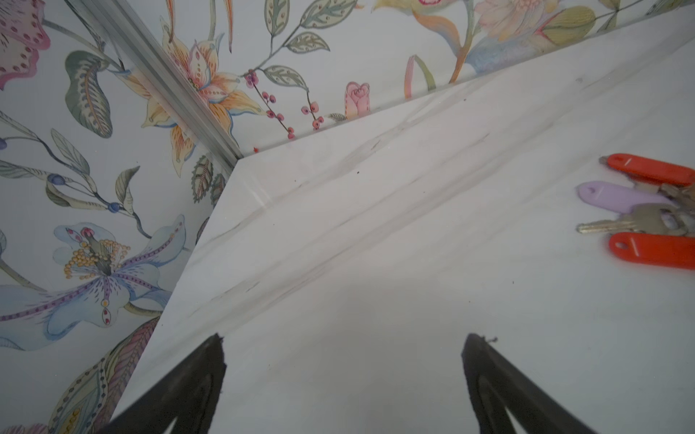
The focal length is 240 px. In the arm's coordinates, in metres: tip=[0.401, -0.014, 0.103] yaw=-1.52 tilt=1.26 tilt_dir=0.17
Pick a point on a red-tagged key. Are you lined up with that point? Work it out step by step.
Red-tagged key: pixel (631, 166)
Where the gripper would land, going straight down: (392, 396)
Error right in the image ~ 0.209 m
Error up in the image ~ 0.123 m
Image right, in the arm's axes = (cos(yaw), sin(yaw)) = (cos(-1.52), sin(-1.52)) = (0.051, -0.999)
Image up, in the arm's axes = (-sin(yaw), cos(yaw)) = (0.999, 0.051)
Move = error right * image right + error up * image up = 0.209 * (0.051, -0.999) + 0.123 * (0.999, 0.051) = (0.134, -0.203) m
Target = tip + move = (0.401, -0.014) + (0.134, -0.203) = (0.535, -0.217) m
Distance to move = sqrt(0.134**2 + (-0.203)**2) = 0.243 m
Lined up (within 0.02 m)? 0.243 >= 0.02, so no
